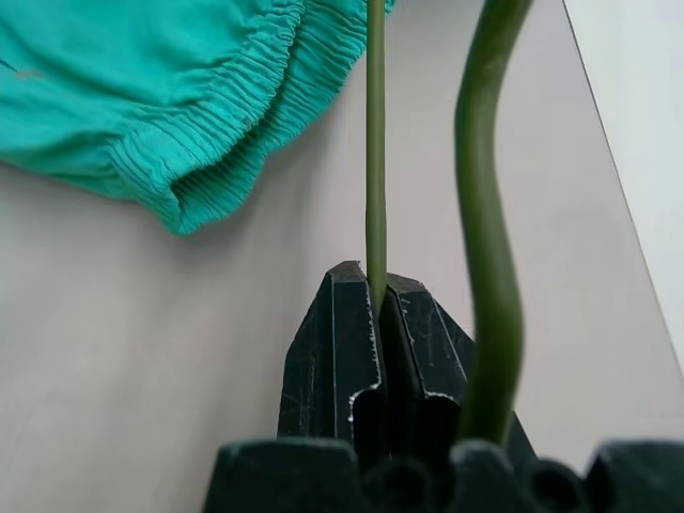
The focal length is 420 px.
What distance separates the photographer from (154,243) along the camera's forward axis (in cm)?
14.6

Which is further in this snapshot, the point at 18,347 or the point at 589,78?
the point at 589,78

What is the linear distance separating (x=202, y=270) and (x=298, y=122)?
0.063 meters

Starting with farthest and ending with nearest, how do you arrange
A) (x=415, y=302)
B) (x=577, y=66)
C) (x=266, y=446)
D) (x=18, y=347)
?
1. (x=577, y=66)
2. (x=18, y=347)
3. (x=415, y=302)
4. (x=266, y=446)

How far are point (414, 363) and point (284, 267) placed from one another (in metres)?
0.107

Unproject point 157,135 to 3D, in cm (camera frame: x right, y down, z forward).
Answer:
(-5.0, -3.3, 11.4)

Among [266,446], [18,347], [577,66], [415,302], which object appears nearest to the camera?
[266,446]

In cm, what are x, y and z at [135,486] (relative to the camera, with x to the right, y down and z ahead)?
(-6.8, 7.7, 13.8)

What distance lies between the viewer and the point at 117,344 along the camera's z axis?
14.0 centimetres

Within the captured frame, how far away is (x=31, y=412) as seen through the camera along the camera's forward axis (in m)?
0.130

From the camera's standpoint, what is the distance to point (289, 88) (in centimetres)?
13.4

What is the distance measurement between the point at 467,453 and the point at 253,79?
4.45 inches

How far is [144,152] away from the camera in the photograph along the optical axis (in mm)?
110

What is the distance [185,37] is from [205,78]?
0.024m

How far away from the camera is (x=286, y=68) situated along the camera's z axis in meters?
0.134

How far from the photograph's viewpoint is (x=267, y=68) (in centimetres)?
12.5

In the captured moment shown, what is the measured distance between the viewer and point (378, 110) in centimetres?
9.1

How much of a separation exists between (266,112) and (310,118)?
0.015m

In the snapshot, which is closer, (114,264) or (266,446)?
(266,446)

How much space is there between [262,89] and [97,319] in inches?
3.62

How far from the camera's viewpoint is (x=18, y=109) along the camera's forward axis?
4.72 inches

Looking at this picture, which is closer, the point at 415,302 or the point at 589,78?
the point at 415,302

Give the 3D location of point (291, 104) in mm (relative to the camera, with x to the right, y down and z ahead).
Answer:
(-16, -49, 134)
